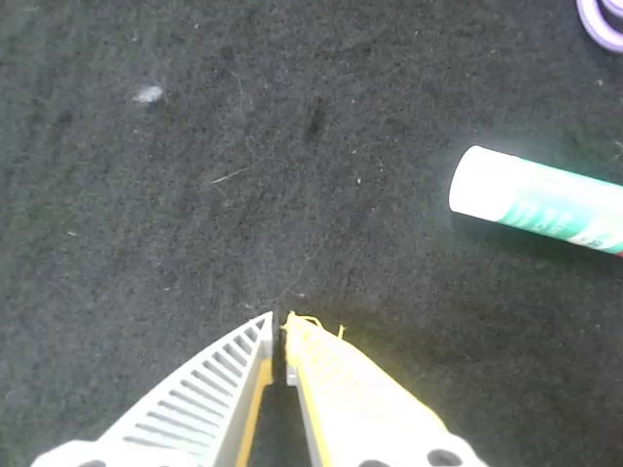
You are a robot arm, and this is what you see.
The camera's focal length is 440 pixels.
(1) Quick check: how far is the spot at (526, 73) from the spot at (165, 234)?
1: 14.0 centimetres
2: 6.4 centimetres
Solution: 1
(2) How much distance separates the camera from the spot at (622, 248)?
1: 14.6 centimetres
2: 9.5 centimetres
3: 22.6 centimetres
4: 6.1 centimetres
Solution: 1
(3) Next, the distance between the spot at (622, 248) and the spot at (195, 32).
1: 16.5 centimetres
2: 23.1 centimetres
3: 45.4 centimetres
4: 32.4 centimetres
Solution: 1
